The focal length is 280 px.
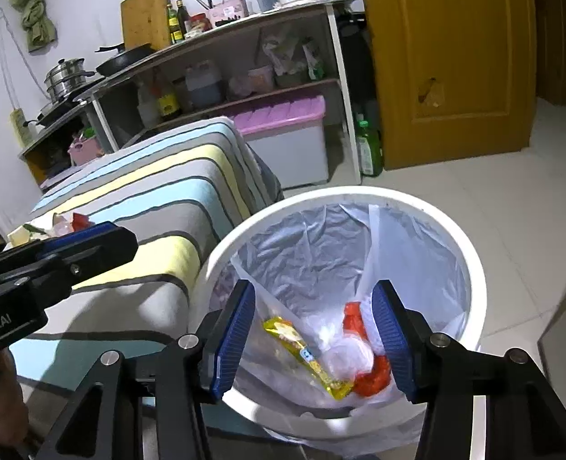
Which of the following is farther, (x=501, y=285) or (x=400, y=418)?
(x=501, y=285)

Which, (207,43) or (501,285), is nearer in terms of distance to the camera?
(501,285)

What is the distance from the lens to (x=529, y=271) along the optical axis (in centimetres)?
57.4

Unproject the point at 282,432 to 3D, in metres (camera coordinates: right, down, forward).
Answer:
(-0.003, 0.116, 0.129)

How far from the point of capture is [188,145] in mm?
415

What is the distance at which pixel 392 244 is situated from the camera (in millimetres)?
279

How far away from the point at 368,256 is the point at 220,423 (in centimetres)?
23.4

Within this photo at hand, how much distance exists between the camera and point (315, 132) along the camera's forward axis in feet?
3.218

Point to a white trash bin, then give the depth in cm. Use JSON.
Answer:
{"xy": [472, 258], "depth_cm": 17.7}

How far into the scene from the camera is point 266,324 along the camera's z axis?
31.1cm

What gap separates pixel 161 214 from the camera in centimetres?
27.0

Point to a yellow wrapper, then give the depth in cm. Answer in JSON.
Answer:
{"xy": [309, 357], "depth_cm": 29.4}

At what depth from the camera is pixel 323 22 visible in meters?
0.990

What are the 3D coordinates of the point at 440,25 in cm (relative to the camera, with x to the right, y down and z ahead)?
(55.5, -74.6, 68.5)

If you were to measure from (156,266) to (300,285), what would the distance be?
7.71 inches

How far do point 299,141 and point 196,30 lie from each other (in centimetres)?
69.3

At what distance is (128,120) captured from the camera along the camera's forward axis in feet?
3.733

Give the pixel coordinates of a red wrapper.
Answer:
(372, 380)

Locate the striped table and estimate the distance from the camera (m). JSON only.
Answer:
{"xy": [169, 194], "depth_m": 0.299}

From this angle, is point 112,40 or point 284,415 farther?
point 112,40

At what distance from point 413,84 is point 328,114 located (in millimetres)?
491
